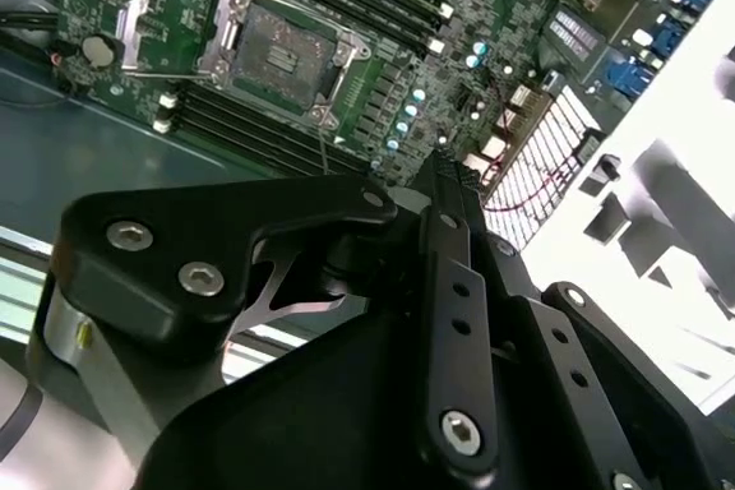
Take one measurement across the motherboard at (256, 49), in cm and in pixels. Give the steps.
Physical size ~ 31.7 cm
Endpoints: (61, 49), (536, 49)
Size in the image = 536 - 61 = 475 px
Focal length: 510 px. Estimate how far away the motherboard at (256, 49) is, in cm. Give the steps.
Depth = focal length * physical size / size in the image = 510 * 31.7 / 475 = 34.0 cm
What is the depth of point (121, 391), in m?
0.07
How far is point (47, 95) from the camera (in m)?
0.34
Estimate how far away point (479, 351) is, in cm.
7.9
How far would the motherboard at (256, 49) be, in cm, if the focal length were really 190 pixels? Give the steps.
Depth = focal length * physical size / size in the image = 190 * 31.7 / 475 = 12.7 cm
